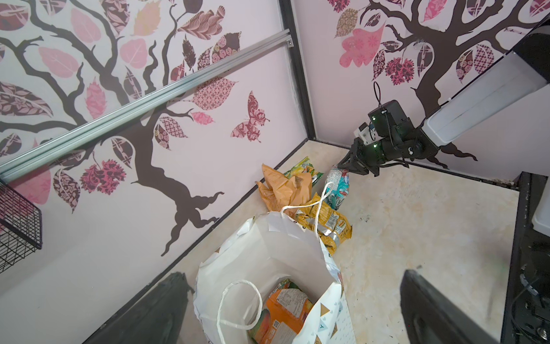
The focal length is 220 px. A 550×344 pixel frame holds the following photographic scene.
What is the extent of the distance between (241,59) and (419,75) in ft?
1.793

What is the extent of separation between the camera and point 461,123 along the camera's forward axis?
340 mm

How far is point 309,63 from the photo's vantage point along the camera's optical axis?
85.1 centimetres

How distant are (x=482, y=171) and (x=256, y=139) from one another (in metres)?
0.760

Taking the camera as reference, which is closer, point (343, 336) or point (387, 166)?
point (343, 336)

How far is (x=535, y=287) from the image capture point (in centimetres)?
37.2

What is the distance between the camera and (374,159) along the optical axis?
0.537 metres

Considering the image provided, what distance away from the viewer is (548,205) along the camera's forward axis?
1.023 feet

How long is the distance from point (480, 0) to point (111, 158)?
3.031 feet

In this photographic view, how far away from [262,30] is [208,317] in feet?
2.583

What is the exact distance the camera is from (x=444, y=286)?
0.439 meters

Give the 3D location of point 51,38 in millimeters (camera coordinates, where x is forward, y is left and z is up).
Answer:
(445, 431, 242)

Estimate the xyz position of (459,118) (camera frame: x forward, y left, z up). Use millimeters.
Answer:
(338, -307, 84)

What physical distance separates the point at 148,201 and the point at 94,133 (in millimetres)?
224

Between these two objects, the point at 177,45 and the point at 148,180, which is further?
the point at 148,180

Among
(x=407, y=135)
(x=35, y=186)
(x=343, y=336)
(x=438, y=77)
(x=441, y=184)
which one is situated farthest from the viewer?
(x=441, y=184)

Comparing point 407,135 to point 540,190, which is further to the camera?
point 540,190

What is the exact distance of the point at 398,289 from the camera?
18.27 inches

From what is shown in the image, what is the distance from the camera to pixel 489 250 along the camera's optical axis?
17.94 inches

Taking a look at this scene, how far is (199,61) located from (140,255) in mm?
553

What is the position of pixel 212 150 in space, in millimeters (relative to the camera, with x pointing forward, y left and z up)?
(758, 206, 72)

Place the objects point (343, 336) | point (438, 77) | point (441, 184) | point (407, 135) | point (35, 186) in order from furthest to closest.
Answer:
1. point (441, 184)
2. point (438, 77)
3. point (35, 186)
4. point (407, 135)
5. point (343, 336)

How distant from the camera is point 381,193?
656 mm
